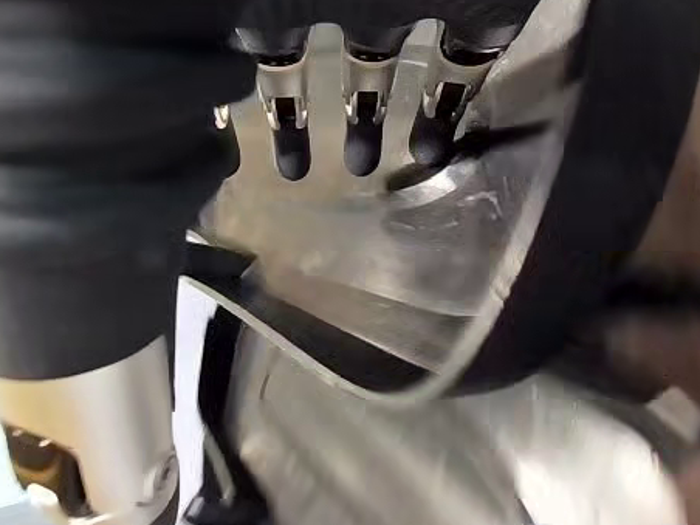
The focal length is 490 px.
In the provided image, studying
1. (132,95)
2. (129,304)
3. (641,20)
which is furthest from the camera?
(641,20)

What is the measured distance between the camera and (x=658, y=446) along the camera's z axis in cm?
13.7

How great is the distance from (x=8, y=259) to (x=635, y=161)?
14.1cm

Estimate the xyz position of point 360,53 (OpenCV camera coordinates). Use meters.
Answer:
(0.003, -0.056, 0.130)

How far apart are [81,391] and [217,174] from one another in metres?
0.043

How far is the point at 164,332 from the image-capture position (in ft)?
0.280

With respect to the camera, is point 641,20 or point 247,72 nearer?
point 247,72

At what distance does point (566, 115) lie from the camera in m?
0.119

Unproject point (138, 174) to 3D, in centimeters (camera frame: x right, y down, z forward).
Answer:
(-2.7, -1.1, 6.1)

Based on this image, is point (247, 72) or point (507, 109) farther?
point (507, 109)

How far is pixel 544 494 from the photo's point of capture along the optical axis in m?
0.158

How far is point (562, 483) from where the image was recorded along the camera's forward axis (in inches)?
6.04

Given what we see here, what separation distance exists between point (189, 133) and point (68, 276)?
0.025 m

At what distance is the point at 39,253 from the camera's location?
0.059 metres

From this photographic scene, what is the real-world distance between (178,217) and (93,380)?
1.27 inches

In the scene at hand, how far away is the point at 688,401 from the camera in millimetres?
137

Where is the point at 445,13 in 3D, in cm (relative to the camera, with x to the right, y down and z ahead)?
(1.7, -4.4, 8.5)

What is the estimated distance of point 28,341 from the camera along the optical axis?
2.75 inches

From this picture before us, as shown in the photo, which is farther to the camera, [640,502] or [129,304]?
[640,502]

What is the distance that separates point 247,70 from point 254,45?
0.060 m

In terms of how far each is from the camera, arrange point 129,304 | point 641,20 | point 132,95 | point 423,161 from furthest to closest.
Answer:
1. point 423,161
2. point 641,20
3. point 129,304
4. point 132,95

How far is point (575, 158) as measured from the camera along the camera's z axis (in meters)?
0.123

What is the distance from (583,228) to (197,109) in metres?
0.109
